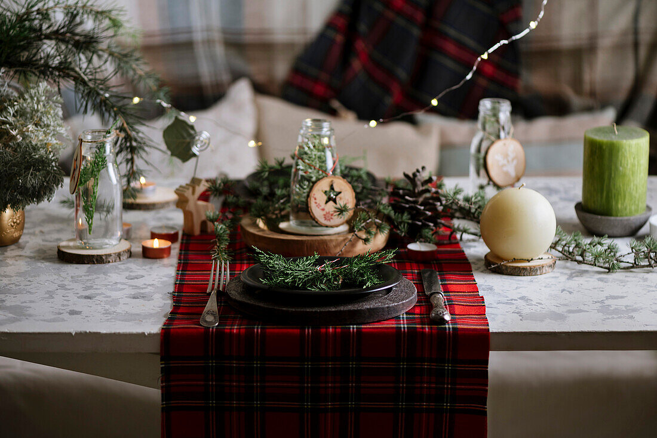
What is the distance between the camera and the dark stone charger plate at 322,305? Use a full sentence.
Relative to the camera, the dark stone charger plate at 322,305 sits at a depth of 1.45 metres.
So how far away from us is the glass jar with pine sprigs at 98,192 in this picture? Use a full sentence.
Seen from the camera, the glass jar with pine sprigs at 98,192 lies at a depth of 1.69 metres.
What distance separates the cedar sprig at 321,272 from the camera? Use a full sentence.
The cedar sprig at 321,272 has a depth from the camera of 1.50 metres.
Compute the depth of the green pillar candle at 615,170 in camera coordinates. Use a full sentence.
The green pillar candle at 615,170 is at a depth of 1.80 metres.
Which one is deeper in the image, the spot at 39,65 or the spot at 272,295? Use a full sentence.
Out of the spot at 272,295 and the spot at 39,65, the one further from the camera is the spot at 39,65.
